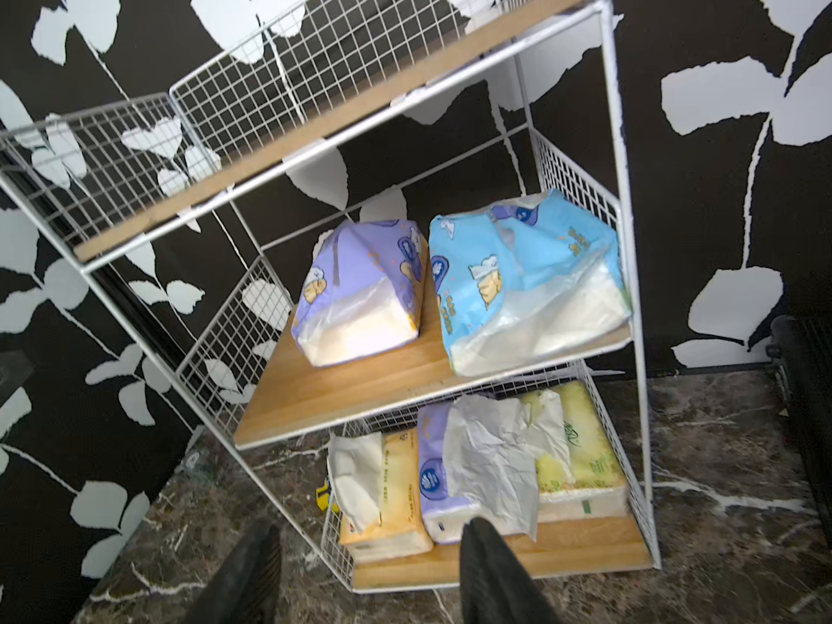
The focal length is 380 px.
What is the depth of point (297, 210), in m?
0.524
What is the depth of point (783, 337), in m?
0.369
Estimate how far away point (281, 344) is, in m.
0.399
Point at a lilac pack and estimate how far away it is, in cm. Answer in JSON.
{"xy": [360, 298], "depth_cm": 27.7}
